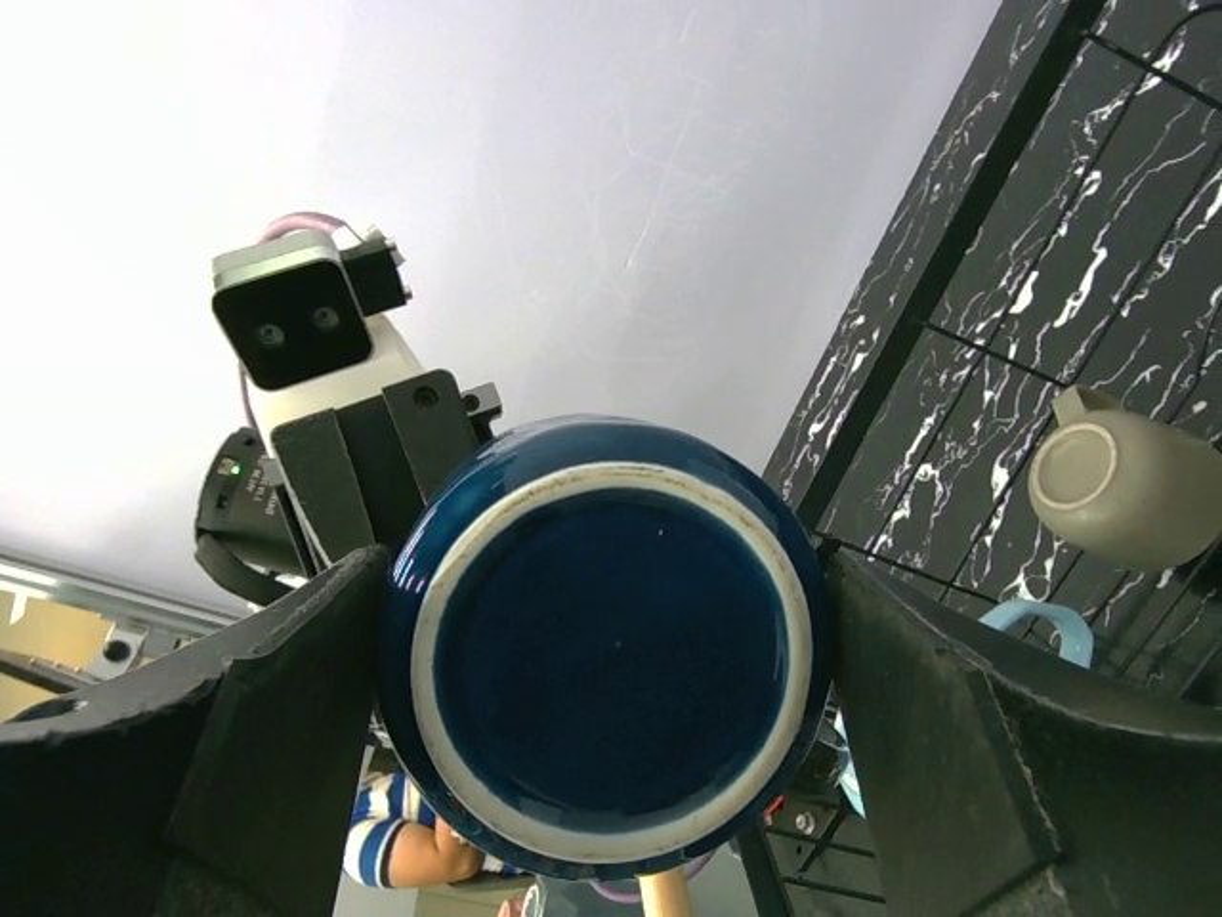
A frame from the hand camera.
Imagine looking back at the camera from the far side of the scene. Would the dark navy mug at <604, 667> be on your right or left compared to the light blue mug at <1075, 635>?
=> Right.
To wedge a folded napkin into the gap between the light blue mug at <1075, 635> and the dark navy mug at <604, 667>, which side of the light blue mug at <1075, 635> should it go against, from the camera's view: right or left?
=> Left.
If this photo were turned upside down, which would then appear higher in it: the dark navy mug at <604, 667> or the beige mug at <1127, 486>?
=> The dark navy mug.
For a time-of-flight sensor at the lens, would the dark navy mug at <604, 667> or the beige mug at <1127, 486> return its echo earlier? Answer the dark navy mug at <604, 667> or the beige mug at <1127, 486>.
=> The dark navy mug.
